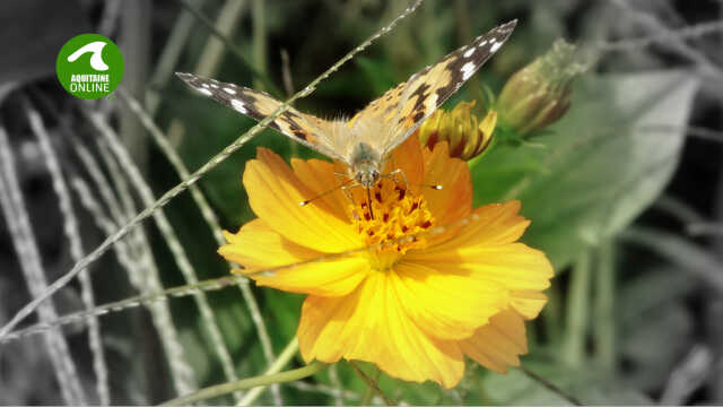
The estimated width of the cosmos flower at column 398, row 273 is 47 millimeters.
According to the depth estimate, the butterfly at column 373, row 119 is 162 millimeters from the camera.
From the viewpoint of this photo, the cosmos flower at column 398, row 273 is 165 millimeters away.
